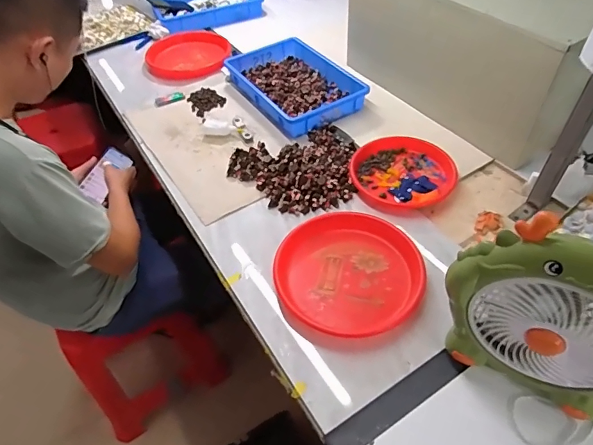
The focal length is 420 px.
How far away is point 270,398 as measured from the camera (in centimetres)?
139.0

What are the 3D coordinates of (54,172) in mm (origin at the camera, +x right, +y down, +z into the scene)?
(-379, -78, 662)

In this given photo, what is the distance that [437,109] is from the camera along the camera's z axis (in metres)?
1.047

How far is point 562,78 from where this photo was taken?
73.2cm

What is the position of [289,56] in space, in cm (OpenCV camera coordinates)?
(-2.1, -48.8, 124.6)

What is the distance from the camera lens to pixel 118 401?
118.3 cm

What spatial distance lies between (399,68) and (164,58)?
733 mm

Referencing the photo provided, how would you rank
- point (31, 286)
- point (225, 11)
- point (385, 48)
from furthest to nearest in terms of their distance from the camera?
point (225, 11) → point (385, 48) → point (31, 286)

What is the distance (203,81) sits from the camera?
123.6 cm

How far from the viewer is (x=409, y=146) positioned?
0.938m

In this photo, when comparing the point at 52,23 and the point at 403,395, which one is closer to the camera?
the point at 403,395

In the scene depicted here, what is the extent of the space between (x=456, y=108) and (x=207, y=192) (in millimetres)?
608

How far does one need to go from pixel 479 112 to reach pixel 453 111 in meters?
0.078

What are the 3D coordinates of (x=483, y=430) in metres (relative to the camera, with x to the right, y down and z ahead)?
(0.247, 0.276, 0.561)

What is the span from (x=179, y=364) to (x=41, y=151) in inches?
31.98

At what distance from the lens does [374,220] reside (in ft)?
2.588

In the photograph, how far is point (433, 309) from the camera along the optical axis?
66.5 cm

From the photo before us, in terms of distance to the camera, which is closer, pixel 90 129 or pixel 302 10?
pixel 302 10

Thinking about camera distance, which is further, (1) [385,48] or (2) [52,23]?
(1) [385,48]

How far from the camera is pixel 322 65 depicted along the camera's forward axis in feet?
3.916

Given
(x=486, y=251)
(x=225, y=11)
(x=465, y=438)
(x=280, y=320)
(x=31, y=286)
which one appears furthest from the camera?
(x=225, y=11)

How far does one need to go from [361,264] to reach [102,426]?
1.065m

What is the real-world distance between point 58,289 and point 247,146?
19.46 inches
